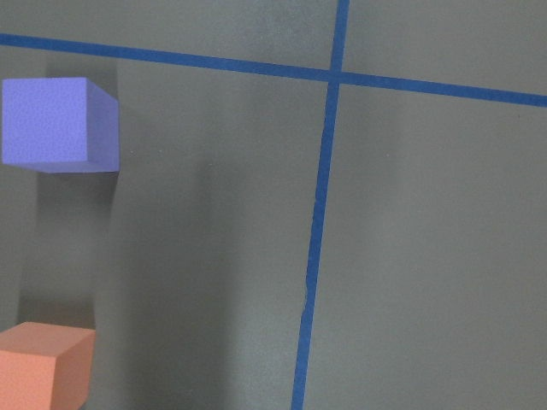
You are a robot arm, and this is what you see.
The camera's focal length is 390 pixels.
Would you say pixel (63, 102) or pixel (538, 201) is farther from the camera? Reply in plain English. Farther: pixel (538, 201)
